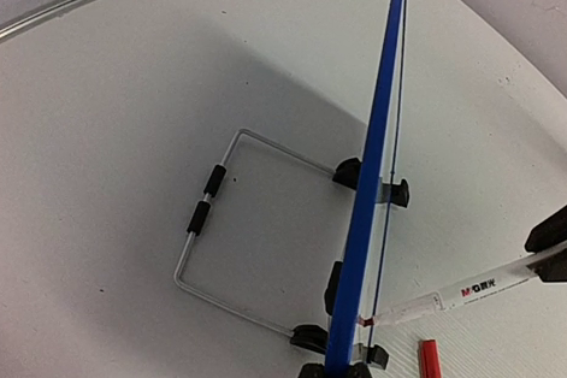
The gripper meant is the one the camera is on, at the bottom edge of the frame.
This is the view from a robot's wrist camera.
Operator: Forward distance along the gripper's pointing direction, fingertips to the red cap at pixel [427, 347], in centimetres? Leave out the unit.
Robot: 16.4
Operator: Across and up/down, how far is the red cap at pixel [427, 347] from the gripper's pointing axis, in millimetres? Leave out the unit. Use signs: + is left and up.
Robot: -76, -191
